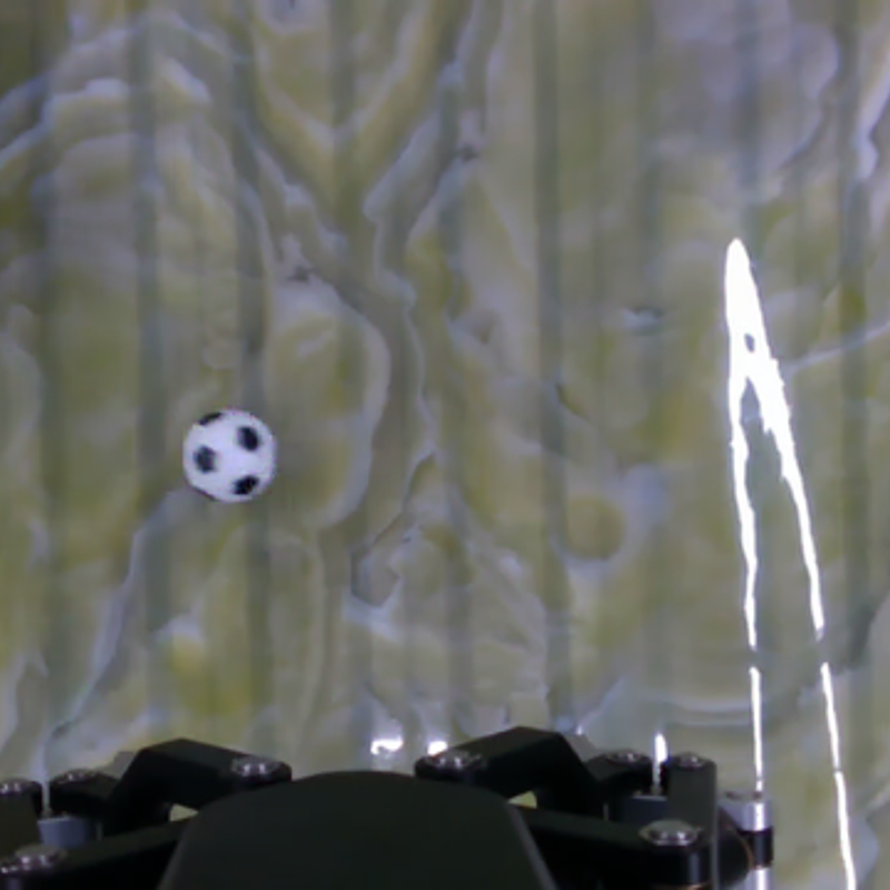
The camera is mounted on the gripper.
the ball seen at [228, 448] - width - 3 cm.
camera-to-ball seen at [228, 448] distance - 42 cm.
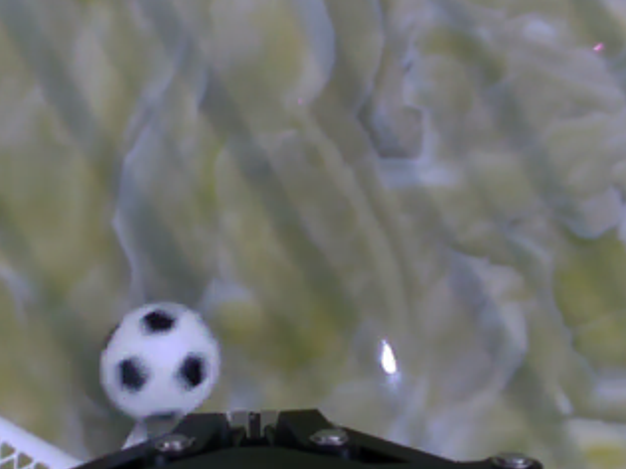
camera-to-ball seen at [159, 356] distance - 27 cm.
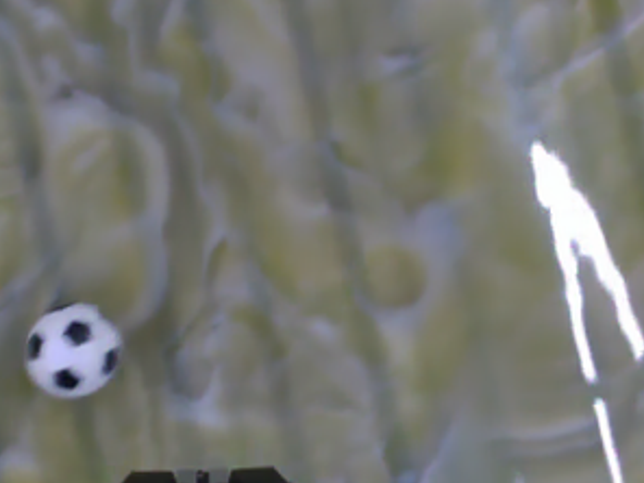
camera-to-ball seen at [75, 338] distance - 37 cm.
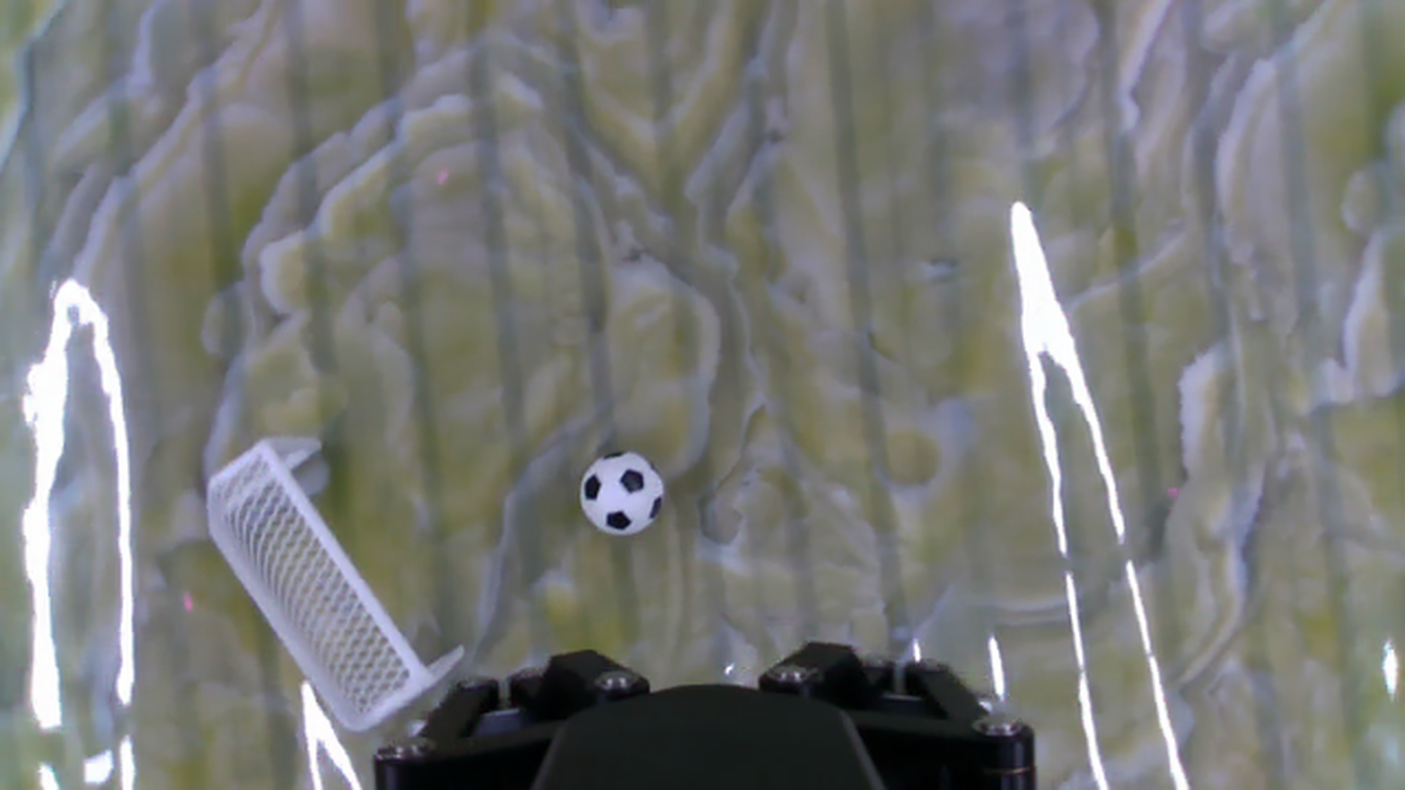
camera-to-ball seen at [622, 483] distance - 41 cm.
